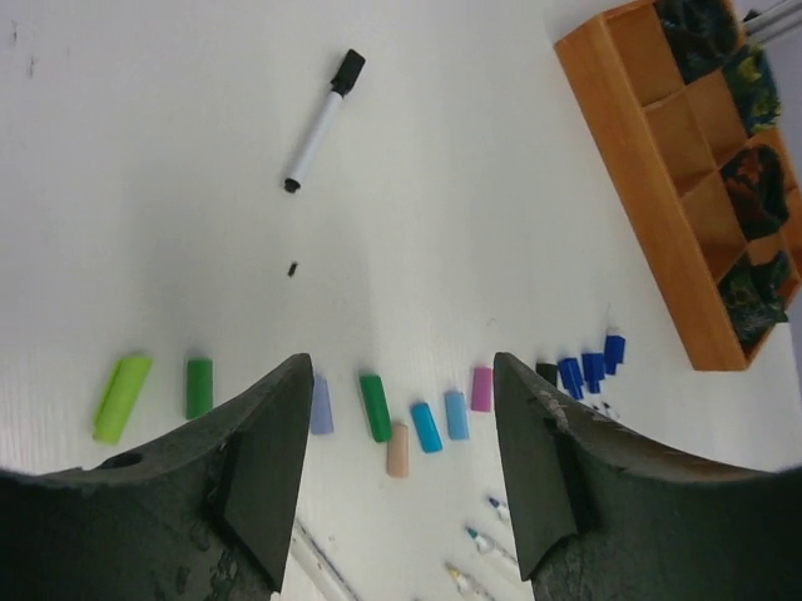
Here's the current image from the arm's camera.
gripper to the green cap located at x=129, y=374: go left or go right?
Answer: left
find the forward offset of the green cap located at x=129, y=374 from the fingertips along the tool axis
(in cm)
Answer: 3.9 centimetres
